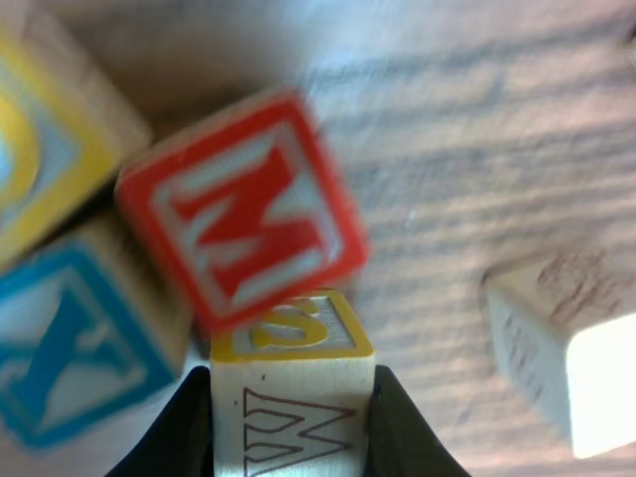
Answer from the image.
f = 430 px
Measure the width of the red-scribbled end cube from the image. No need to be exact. 0.03 m
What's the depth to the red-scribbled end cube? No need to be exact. 0.06 m
